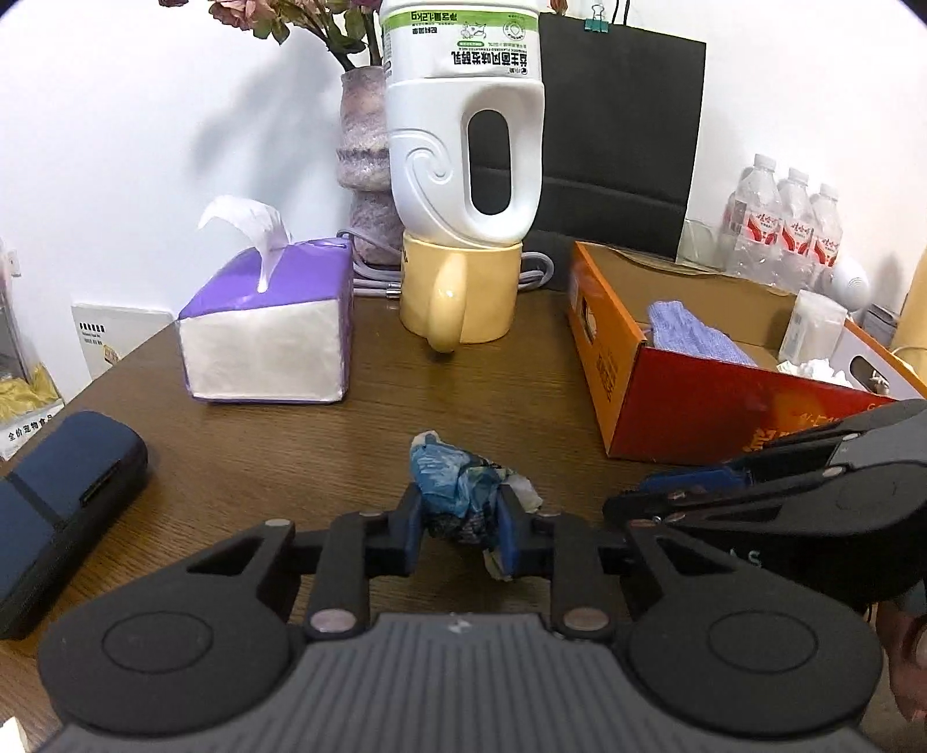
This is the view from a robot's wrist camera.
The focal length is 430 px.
<question>What's the depth of the purple cloth at x=677, y=331 in this frame?</question>
<answer>about 33.6 centimetres</answer>
<question>Is the yellow mug's width under 17 centimetres?</question>
<answer>yes</answer>
<question>What's the distance between the white jug at x=455, y=61 and the yellow mug at x=458, y=293?</question>
<answer>about 15.8 centimetres</answer>
